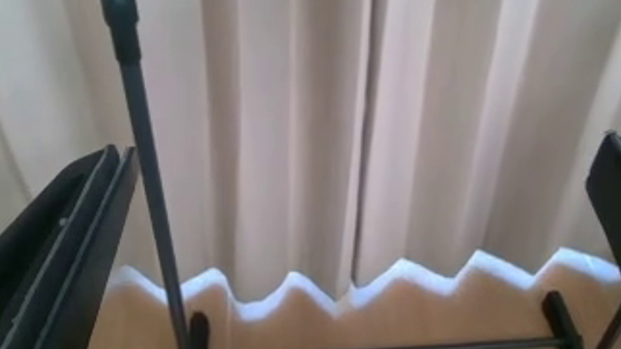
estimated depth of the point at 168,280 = 92 centimetres
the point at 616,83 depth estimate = 114 centimetres
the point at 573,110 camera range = 115 centimetres
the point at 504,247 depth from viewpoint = 144 centimetres
